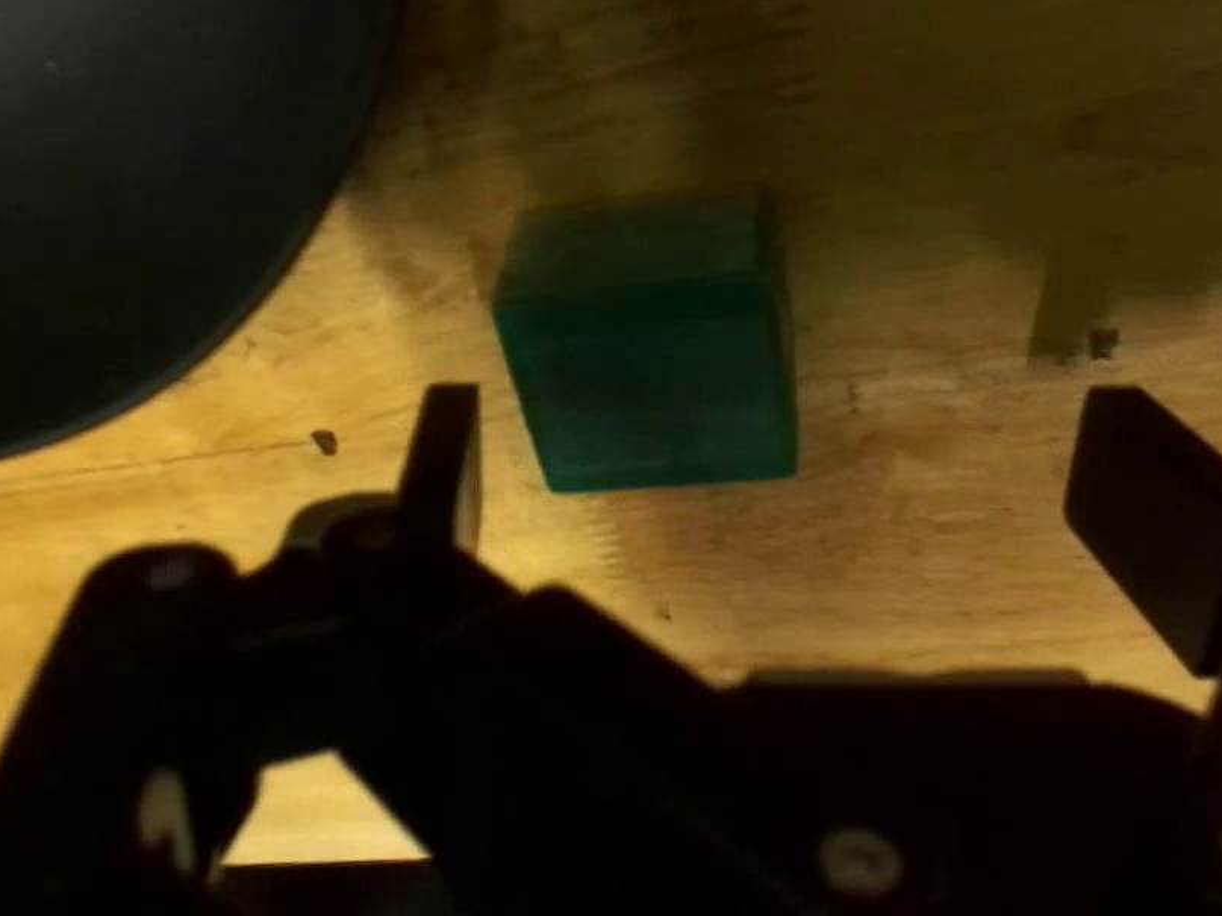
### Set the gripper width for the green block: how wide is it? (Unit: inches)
Somewhere near 1.6 inches.

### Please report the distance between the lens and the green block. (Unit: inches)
I'd say 6.0 inches.

